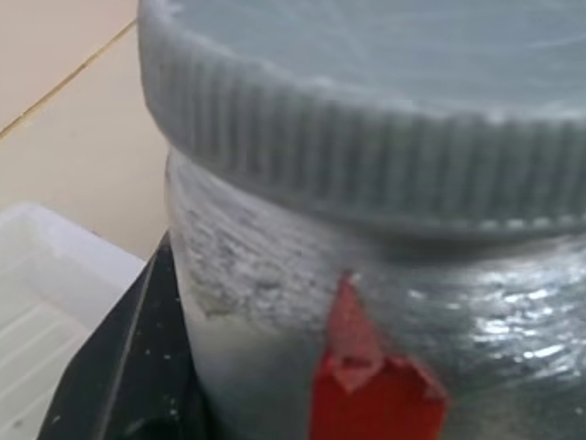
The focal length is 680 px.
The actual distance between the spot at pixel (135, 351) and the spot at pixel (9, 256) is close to 0.229 metres.
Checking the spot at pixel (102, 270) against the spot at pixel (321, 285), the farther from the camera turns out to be the spot at pixel (102, 270).
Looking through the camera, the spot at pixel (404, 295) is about 0.053 metres away.
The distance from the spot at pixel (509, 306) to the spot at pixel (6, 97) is 0.404 metres.
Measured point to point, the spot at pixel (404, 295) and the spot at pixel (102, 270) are 0.219 metres apart.
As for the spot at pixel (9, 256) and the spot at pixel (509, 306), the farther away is the spot at pixel (9, 256).
